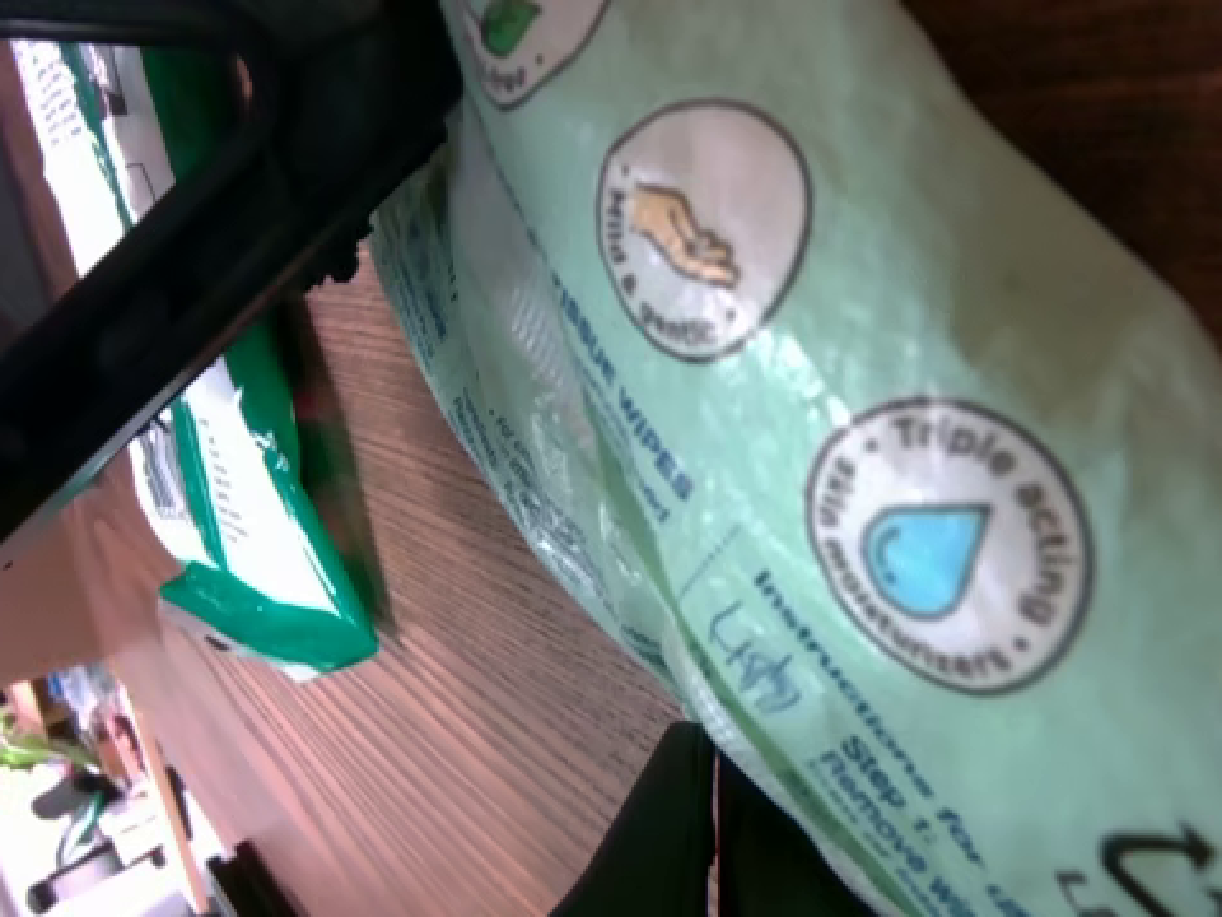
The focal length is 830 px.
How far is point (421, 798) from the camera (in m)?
0.200
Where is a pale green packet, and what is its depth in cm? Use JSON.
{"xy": [1062, 653], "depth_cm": 5.1}
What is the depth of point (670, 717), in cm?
11.3
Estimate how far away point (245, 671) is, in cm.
30.4
